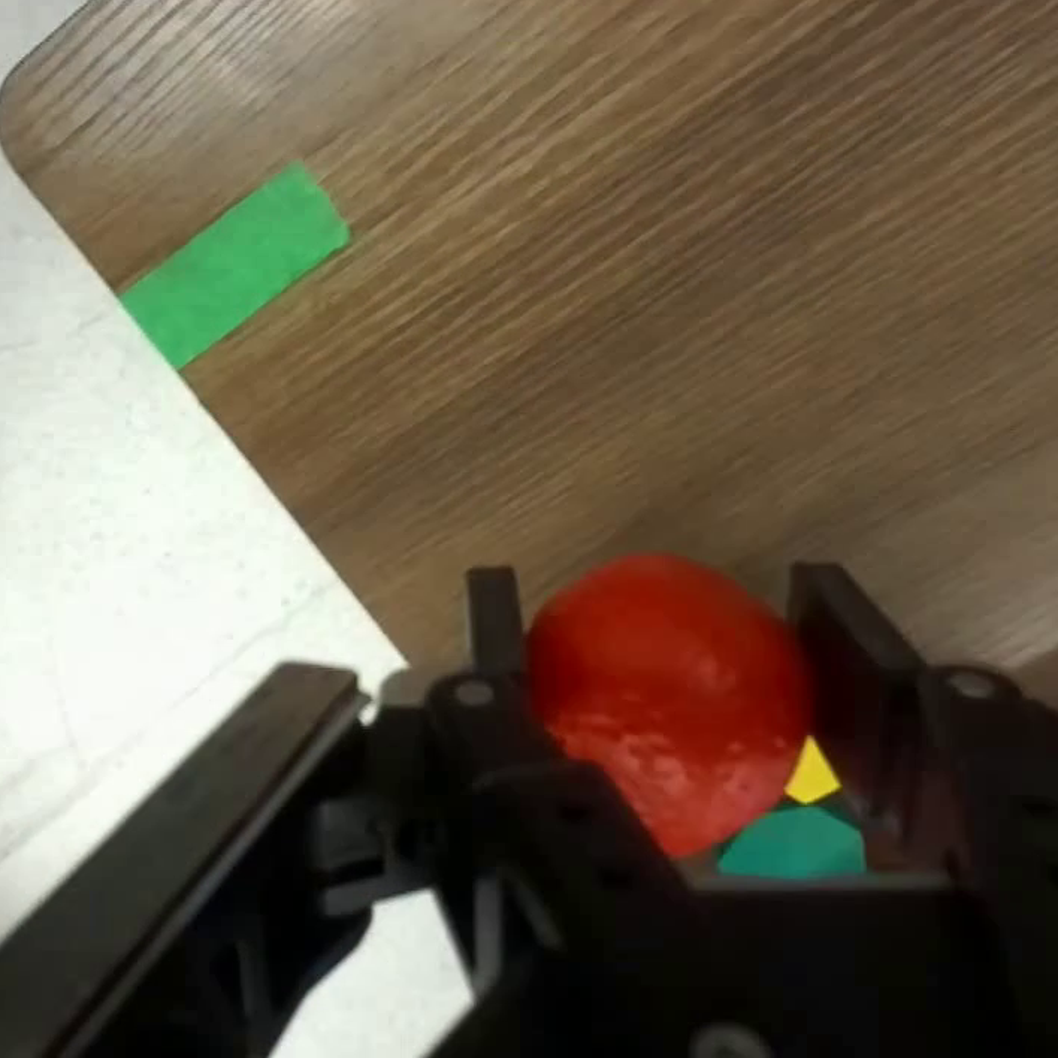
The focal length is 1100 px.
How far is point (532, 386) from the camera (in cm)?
28.4
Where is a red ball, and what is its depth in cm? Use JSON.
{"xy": [668, 674], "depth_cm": 15.1}
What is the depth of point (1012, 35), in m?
0.253
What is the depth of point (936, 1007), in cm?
8.3
